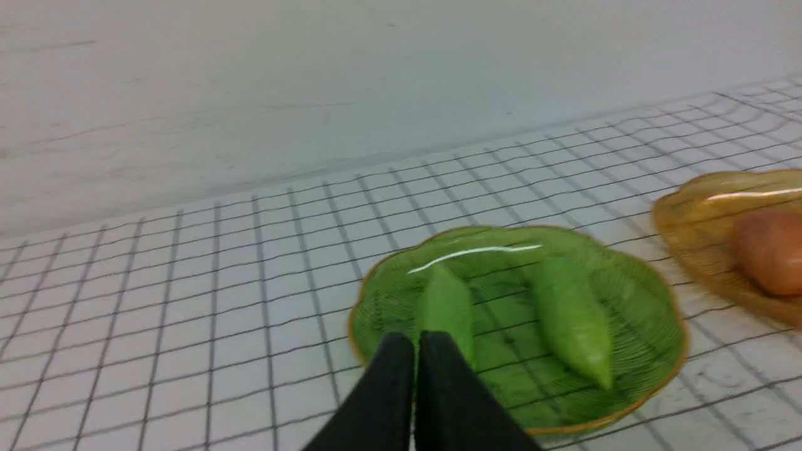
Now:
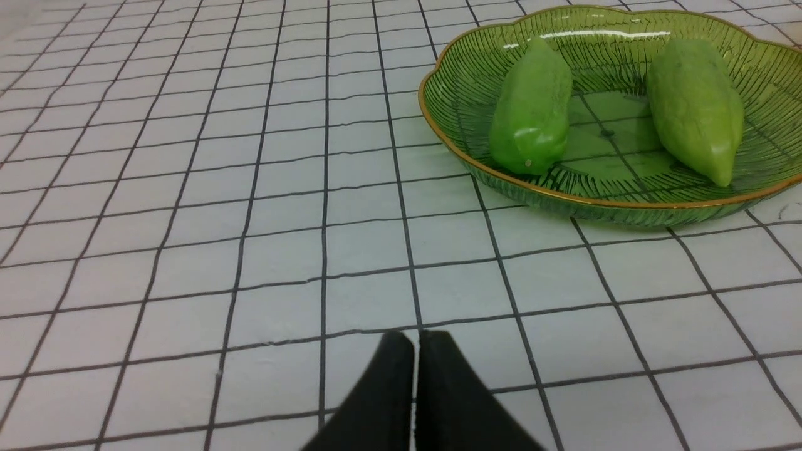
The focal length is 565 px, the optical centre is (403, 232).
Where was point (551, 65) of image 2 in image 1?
[452, 295]
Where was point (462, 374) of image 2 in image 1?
on the gripper
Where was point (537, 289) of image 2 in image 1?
out of view
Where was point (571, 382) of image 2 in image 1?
out of view
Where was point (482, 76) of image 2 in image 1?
[399, 295]
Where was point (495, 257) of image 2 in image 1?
out of view
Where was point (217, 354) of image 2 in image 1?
out of view
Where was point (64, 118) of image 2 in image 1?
[16, 379]
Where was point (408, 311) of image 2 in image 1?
out of view
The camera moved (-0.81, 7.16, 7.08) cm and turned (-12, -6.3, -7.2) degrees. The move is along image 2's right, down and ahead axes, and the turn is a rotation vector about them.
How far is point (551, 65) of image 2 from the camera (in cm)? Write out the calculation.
Same point in image 1: (452, 295)
Lens distortion: small
Corrected for the turn = (452, 295) rotated by (12, 6.3, 7.2) degrees = (514, 186)
Shift in y = 186 - 65 = 121 px
Pixels from centre = 186 - 232 = -46 px
Depth = (focal length * move down - pixels from centre * move ahead) / shift = (565 * 7.16 - (-46) * 7.08) / 121 = (4045.4 - (-325.68)) / 121 = 4371.08 / 121 = 36.1 cm
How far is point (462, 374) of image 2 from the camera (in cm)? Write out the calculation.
Same point in image 1: it moves with the camera, so can't triangulate
Depth: about 9.5 cm
